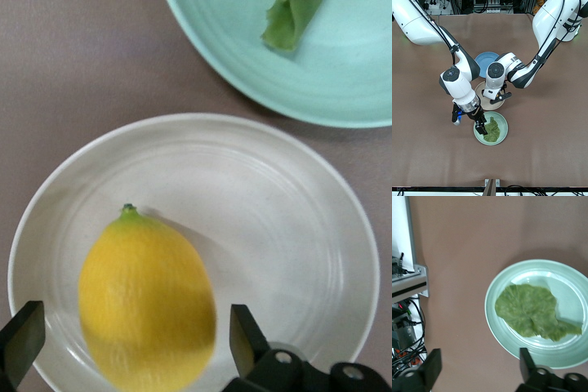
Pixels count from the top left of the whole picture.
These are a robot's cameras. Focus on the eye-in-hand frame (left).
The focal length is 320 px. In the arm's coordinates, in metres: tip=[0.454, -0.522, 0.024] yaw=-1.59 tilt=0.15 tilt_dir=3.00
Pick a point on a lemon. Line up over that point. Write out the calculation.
Lemon: pixel (148, 302)
Going straight down, the gripper lands at: (137, 319)
Gap right in the image: about 0.008 m
Gap up in the image: about 0.024 m
Image right, in the arm's axes = (cos(yaw), sin(yaw)) = (cos(-1.59), sin(-1.59)) = (-0.019, -1.000)
Image up, in the arm's axes = (-sin(yaw), cos(yaw)) = (1.000, -0.019)
Move = gap right * image right + gap up * image up = 0.008 * (-0.019, -1.000) + 0.024 * (1.000, -0.019) = (0.024, -0.008) m
Goal = tip + move = (0.454, -0.522) + (0.024, -0.008) = (0.478, -0.530) m
Distance to move = sqrt(0.024^2 + (-0.008)^2) = 0.025 m
Already lined up (within 0.02 m)? 0.025 >= 0.02, so no
